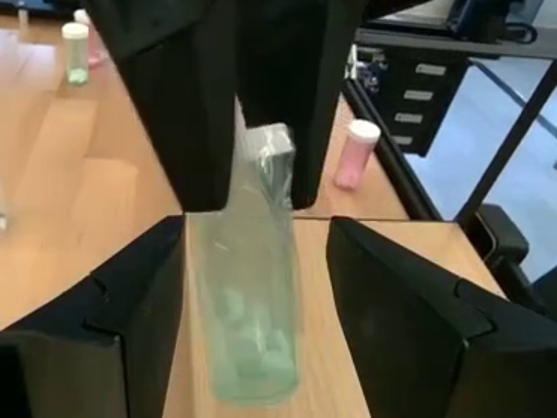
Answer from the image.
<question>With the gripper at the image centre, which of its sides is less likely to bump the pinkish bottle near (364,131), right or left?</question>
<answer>left</answer>
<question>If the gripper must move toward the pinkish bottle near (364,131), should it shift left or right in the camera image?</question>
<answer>right</answer>
